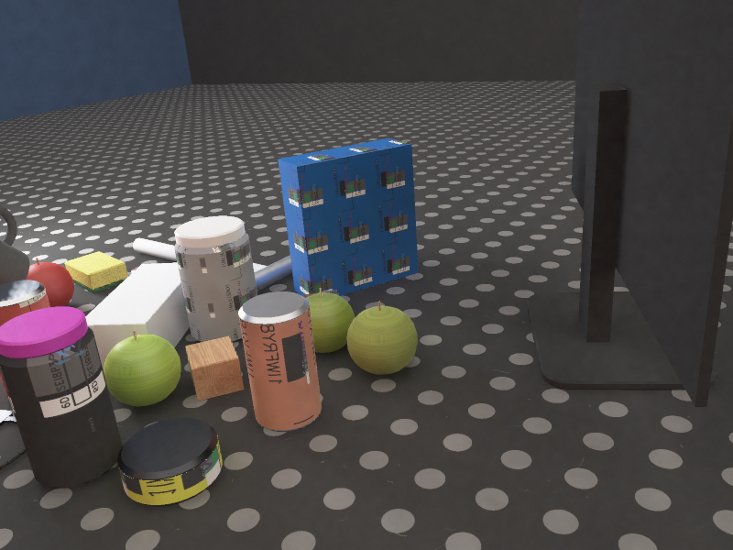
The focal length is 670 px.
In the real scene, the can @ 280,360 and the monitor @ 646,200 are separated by 14 inches, point to point.
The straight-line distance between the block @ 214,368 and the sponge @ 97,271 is 16 inches.
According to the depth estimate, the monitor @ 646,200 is 23 inches from the camera.
